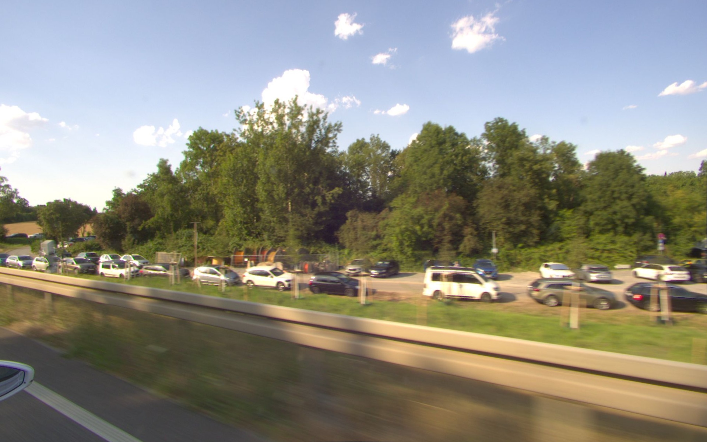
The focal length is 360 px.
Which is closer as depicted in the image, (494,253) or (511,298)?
(511,298)

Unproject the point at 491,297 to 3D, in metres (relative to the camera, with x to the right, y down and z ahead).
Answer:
(8.66, 4.26, 22.84)

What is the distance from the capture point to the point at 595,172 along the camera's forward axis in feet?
143

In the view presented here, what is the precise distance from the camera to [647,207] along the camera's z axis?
143 ft

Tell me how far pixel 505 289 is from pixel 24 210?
9593 cm

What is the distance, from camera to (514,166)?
50.5 meters

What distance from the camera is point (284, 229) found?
144ft

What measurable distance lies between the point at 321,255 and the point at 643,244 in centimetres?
3641

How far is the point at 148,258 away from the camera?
153 ft

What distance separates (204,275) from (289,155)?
2142 centimetres

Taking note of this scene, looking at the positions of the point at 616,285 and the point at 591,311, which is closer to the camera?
the point at 591,311

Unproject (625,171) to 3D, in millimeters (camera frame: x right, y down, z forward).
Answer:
(30783, -6120, 40960)

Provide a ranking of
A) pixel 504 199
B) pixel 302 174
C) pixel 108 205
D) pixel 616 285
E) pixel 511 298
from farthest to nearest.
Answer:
pixel 108 205, pixel 302 174, pixel 504 199, pixel 616 285, pixel 511 298

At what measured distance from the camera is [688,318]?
19.6 m

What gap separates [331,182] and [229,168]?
13.8 meters

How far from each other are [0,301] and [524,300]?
24984 millimetres

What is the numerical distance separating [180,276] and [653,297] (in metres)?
34.4

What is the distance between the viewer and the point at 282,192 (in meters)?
43.4

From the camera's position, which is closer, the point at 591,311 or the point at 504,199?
the point at 591,311

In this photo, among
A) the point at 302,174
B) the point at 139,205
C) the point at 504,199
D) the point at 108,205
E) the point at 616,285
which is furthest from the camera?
the point at 108,205

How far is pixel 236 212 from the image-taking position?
4617 centimetres

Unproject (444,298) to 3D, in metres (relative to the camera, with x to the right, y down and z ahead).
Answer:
(5.65, 4.24, 22.47)

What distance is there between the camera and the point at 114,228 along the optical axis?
4950cm
